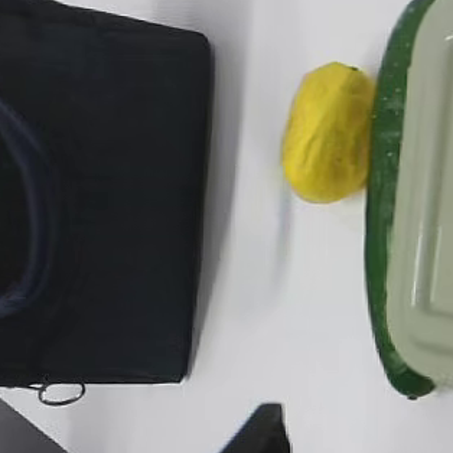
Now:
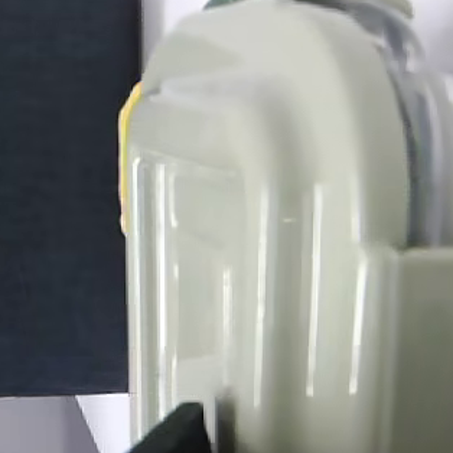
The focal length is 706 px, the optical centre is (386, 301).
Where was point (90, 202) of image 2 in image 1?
[186, 216]
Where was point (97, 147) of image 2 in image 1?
[195, 174]
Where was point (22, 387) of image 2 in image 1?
[118, 373]
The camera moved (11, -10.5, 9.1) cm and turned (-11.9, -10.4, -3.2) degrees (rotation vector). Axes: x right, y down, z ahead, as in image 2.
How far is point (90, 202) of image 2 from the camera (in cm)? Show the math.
Same point in image 1: (186, 216)
Lens distortion: small
Without the rotation = (186, 216) rotated by (11.9, 10.4, 3.2) degrees = (322, 59)
Disparity in x = 322 - 90 = 232 px
Pixels from centre = 322 - 386 = -64 px
Depth = (focal length * move right - pixels from centre * move ahead) / disparity = (706 * 11 - (-64) * 9.1) / 232 = (7766 - (-582.4)) / 232 = 8348.4 / 232 = 36.0 cm
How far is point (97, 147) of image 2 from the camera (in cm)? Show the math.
Same point in image 1: (195, 174)
Lens distortion: small
Without the rotation = (195, 174) rotated by (11.9, 10.4, 3.2) degrees = (332, 13)
Disparity in x = 332 - 97 = 235 px
Pixels from centre = 332 - 386 = -54 px
Depth = (focal length * move right - pixels from centre * move ahead) / disparity = (706 * 11 - (-54) * 9.1) / 235 = (7766 - (-491.4)) / 235 = 8257.4 / 235 = 35.1 cm
